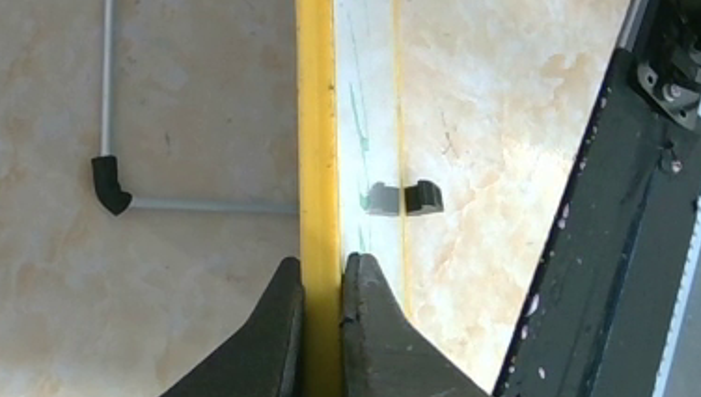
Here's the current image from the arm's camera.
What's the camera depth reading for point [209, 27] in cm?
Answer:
38.7 cm
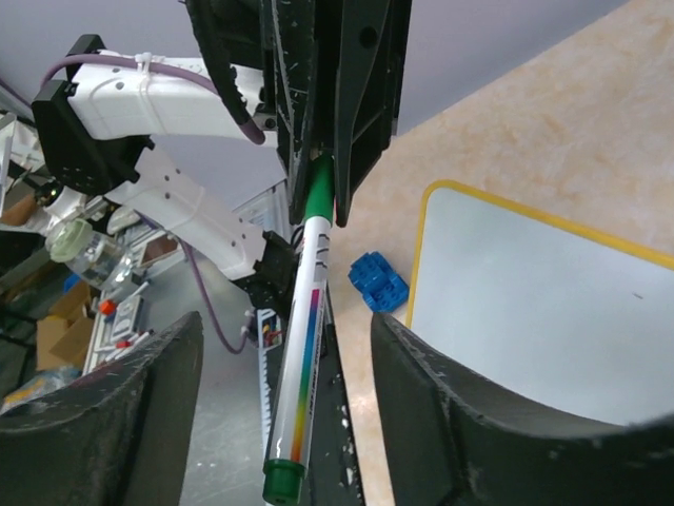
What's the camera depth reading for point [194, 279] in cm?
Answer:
89.7 cm
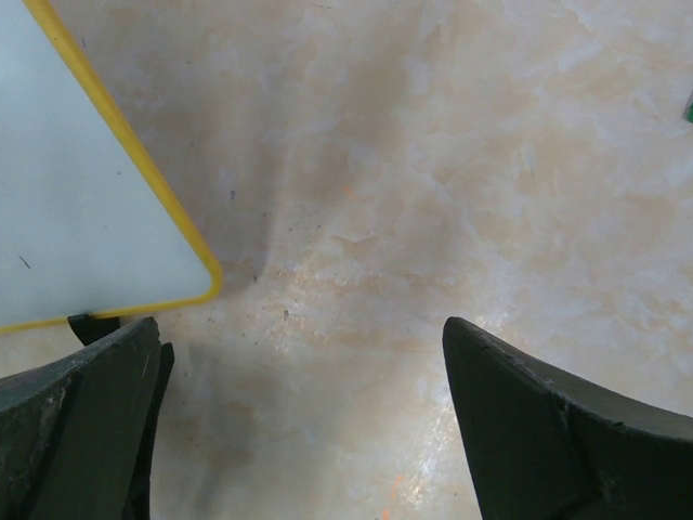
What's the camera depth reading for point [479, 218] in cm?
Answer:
27.6 cm
